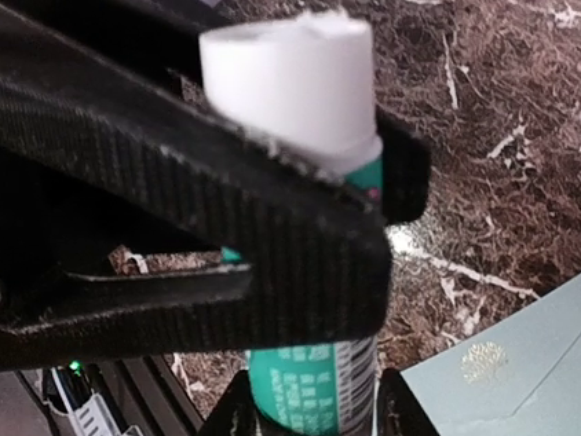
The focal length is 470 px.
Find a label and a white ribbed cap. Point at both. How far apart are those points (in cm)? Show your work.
Label: at (314, 389), depth ≈ 6.6 cm
White ribbed cap: at (292, 80), depth ≈ 5.1 cm
Difference in the image plane ≈ 4.4 cm
Depth difference = 6.6 - 5.1 = 1.5 cm
Straight-line distance = √(difference in the image plane² + depth difference²) = √(4.4² + 1.5²) = 4.6 cm
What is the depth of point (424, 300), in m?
0.307
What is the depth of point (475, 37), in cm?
40.3
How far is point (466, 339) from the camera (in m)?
0.282
